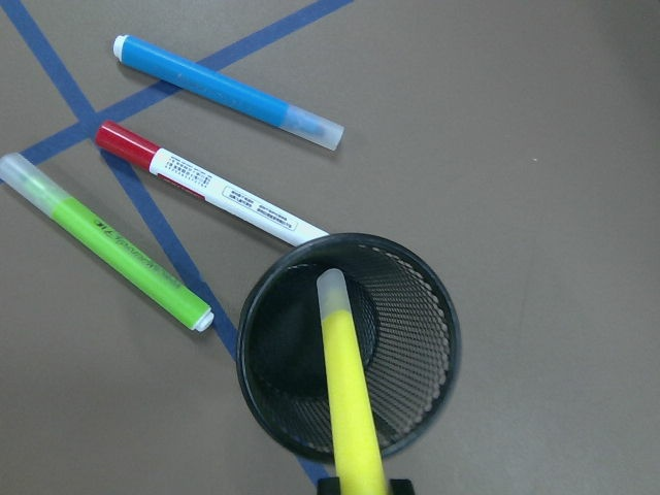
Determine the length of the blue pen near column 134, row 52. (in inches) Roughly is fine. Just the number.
5

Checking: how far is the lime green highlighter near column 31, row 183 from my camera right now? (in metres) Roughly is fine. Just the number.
0.24

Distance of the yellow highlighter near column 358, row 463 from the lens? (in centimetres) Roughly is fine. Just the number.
15

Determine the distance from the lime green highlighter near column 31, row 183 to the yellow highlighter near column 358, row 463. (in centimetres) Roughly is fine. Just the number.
21

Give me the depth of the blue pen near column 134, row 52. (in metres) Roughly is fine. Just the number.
0.26

